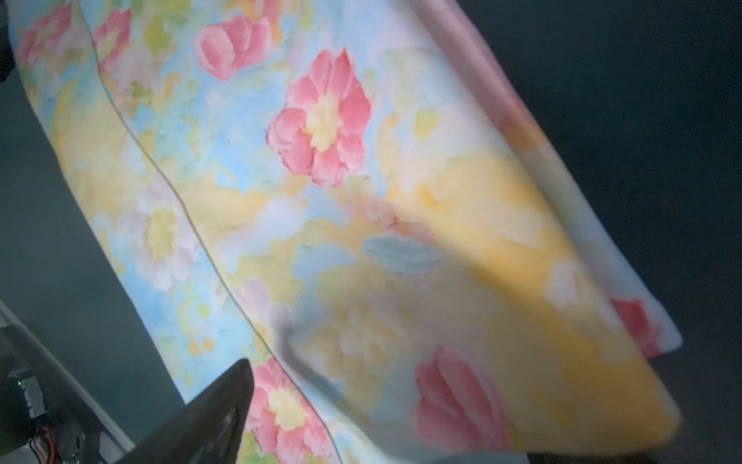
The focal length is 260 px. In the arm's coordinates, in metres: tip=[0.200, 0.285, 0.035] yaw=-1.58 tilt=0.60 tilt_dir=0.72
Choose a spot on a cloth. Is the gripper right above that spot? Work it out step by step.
Cloth: at (321, 181)
Where the gripper would land: (376, 374)
Error right in the picture ≈ -0.019 m
Error up in the picture ≈ 0.065 m
Picture right, in the arm's axes = (cos(yaw), sin(yaw)) = (cos(-1.58), sin(-1.58)) = (-0.009, -1.000)
Picture up, in the arm's axes = (-sin(yaw), cos(yaw)) = (1.000, -0.009)
Move = error right × picture right + error up × picture up = -0.019 × (-0.009, -1.000) + 0.065 × (1.000, -0.009) = (0.065, 0.018) m
New position = tip + move = (0.200, 0.285) + (0.065, 0.018) = (0.265, 0.303) m
Length of the move = √(0.065² + 0.018²) = 0.067 m
Lined up (within 0.02 m)? 0.067 ≥ 0.02, so no
